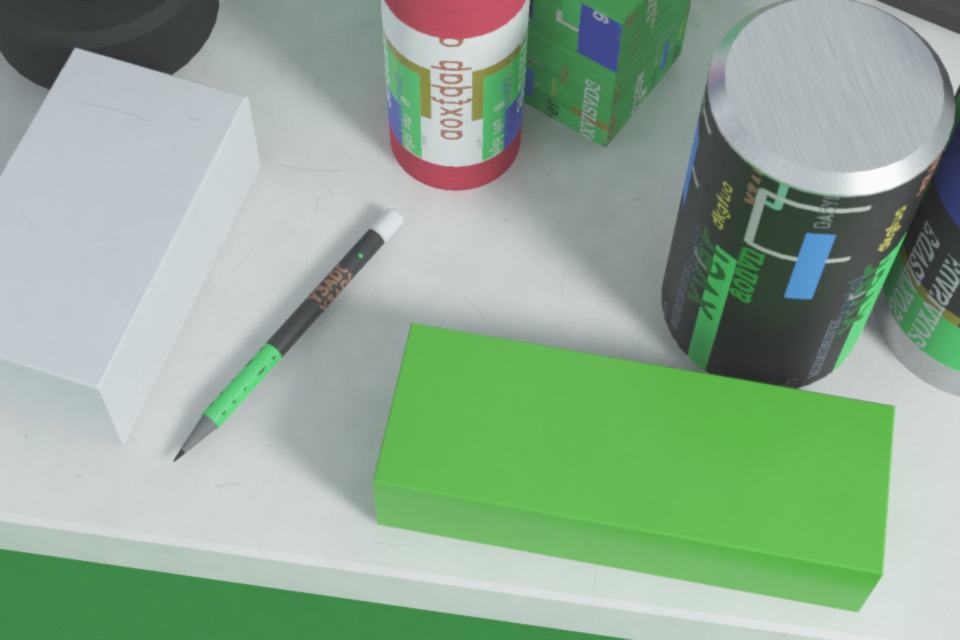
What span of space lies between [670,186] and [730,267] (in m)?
0.10

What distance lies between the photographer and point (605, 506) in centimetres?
46.8

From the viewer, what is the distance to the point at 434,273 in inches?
21.41

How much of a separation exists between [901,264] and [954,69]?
0.12 m

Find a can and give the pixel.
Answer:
(801, 187)

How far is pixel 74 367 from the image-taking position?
1.572ft

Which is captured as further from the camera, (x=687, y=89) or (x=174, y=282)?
(x=687, y=89)

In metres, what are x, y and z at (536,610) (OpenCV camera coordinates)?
(0.017, 0.089, 0.502)

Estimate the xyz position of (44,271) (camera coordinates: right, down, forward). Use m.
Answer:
(-0.132, -0.015, 0.495)

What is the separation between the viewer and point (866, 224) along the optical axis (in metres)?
0.43

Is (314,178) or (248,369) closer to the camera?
(248,369)

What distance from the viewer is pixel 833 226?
0.43 metres

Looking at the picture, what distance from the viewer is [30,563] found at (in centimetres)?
142.5

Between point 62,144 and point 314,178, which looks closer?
point 62,144

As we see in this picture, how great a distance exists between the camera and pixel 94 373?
18.83 inches

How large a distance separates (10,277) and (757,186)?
0.23 metres

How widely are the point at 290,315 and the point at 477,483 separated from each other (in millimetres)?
98

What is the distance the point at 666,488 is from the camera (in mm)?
470
